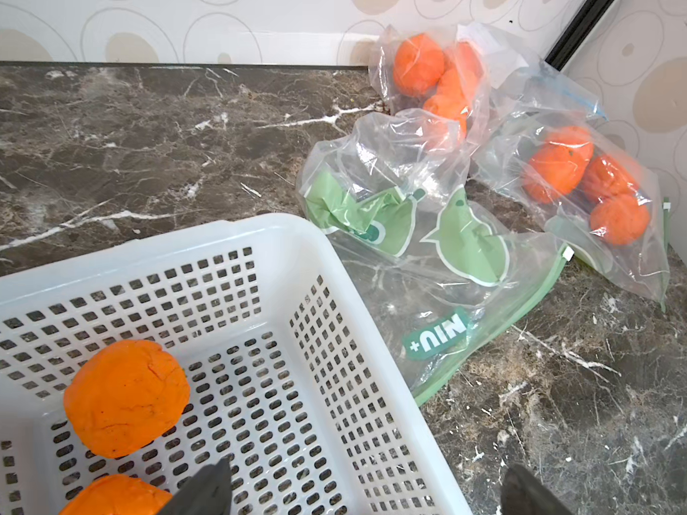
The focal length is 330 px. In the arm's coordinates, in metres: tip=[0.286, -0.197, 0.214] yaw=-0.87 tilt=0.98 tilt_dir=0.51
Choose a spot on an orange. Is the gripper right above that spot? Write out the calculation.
Orange: pixel (126, 396)
Where the gripper would land: (295, 481)
Gap right in the picture ~ -0.113 m
Gap up in the picture ~ 0.044 m
Picture right, in the arm's axes = (cos(yaw), sin(yaw)) = (cos(-0.87), sin(-0.87)) = (0.645, -0.764)
Picture up, in the arm's axes = (-sin(yaw), cos(yaw)) = (0.764, 0.645)
Move = gap right * picture right + gap up * picture up = -0.113 * (0.645, -0.764) + 0.044 * (0.764, 0.645) = (-0.039, 0.115) m
New position = tip + move = (0.286, -0.197) + (-0.039, 0.115) = (0.247, -0.082) m
Distance to move = sqrt((-0.039)**2 + 0.115**2) = 0.121 m
Lined up (within 0.02 m)? 0.121 >= 0.02, so no
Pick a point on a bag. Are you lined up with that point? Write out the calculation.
Bag: pixel (450, 276)
Where the gripper would land: (295, 481)
Gap right in the picture ~ 0.125 m
Gap up in the picture ~ 0.162 m
Picture right, in the arm's axes = (cos(yaw), sin(yaw)) = (cos(-0.87), sin(-0.87)) = (0.645, -0.764)
Picture up, in the arm's axes = (-sin(yaw), cos(yaw)) = (0.764, 0.645)
Move = gap right * picture right + gap up * picture up = 0.125 * (0.645, -0.764) + 0.162 * (0.764, 0.645) = (0.204, 0.009) m
New position = tip + move = (0.286, -0.197) + (0.204, 0.009) = (0.490, -0.188) m
Distance to move = sqrt(0.204**2 + 0.009**2) = 0.204 m
Lined up (within 0.02 m)? 0.204 >= 0.02, so no
